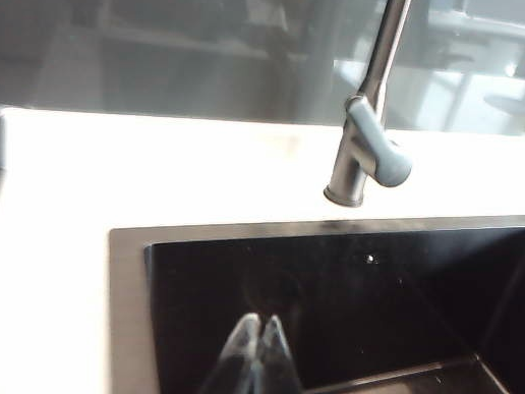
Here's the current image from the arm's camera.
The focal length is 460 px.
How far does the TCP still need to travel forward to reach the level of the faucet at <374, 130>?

Approximately 0.306m

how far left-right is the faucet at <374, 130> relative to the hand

Right 0.067m

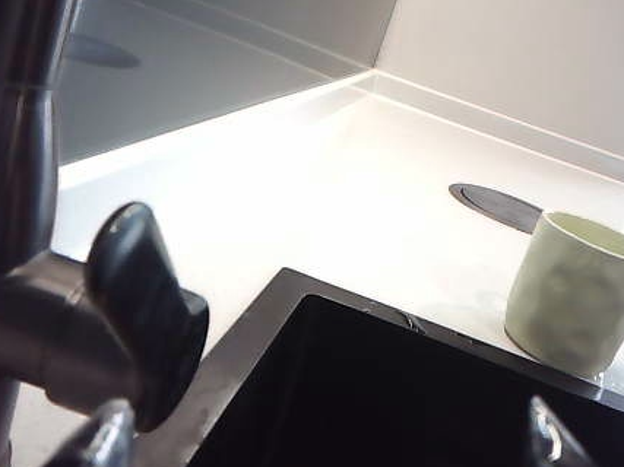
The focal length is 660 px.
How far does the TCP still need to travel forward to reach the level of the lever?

Approximately 0.054m

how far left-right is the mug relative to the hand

Right 0.136m

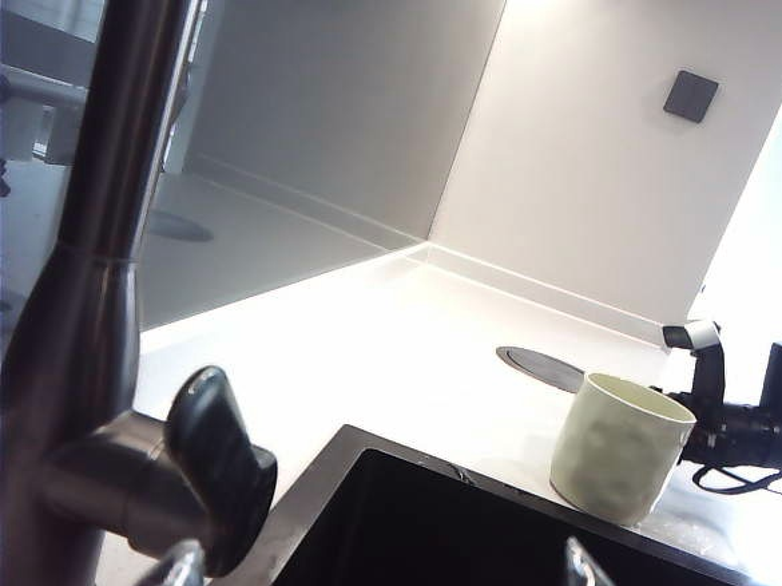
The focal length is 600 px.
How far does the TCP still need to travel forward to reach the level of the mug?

Approximately 0.289m

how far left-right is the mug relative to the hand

Right 0.143m

